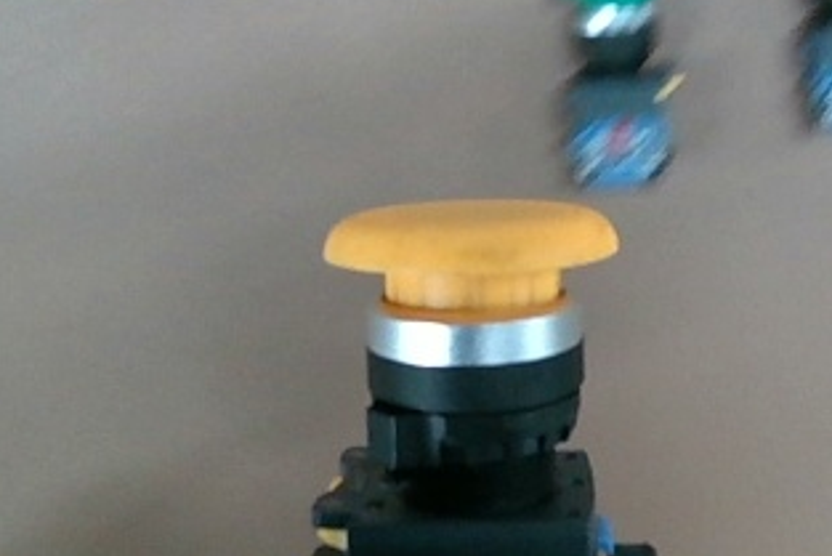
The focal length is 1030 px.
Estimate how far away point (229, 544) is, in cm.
47.5
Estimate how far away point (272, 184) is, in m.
0.42
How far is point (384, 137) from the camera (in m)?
0.42
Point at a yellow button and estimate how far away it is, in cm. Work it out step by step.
Position in the image: (447, 256)
Edge pixels: (325, 258), (607, 258)
Size in pixels = 607 - 325 = 282 px
Real size ≈ 4.1 cm
Distance = focal length × real size / size in pixels = 1030 × 4.1 / 282 = 15.0 cm
